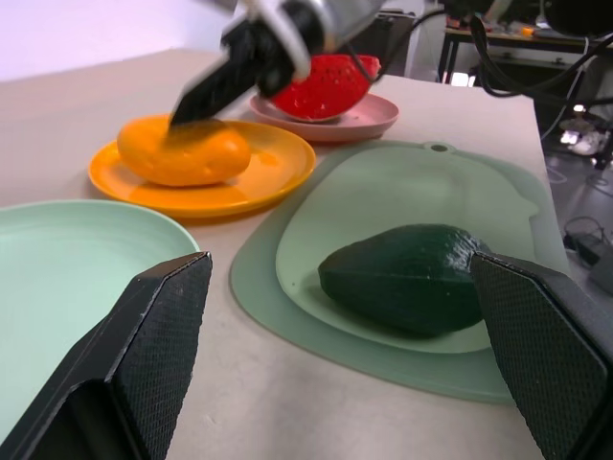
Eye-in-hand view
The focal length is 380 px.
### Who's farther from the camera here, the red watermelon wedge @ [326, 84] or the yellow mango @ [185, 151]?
red watermelon wedge

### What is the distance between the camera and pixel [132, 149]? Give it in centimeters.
28.7

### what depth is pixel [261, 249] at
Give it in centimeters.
25.2

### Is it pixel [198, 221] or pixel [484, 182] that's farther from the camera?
pixel [484, 182]

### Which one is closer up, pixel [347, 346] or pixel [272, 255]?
pixel [347, 346]

